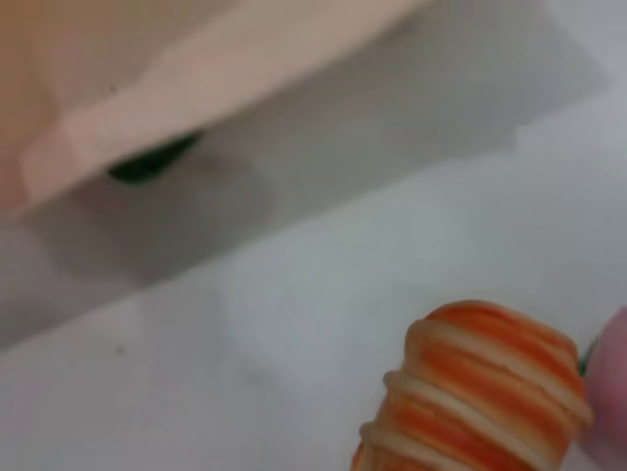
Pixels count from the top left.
From where the picture was taken, the spot at pixel 293,330 is about 21.6 cm away.
The segment joining the spot at pixel 293,330 and the spot at pixel 307,350 has a length of 0.9 cm.
Judging by eye, the spot at pixel 560,215 is 23.2 cm from the camera.
The z-distance from the camera to the spot at pixel 307,350 is 21.4 cm.
From the viewpoint of this photo, the spot at pixel 376,288 is 22.2 cm away.
Looking through the camera, the spot at pixel 586,161 is about 23.8 cm away.
Between the spot at pixel 499,181 and the spot at pixel 570,217, the distance is 3.0 cm.
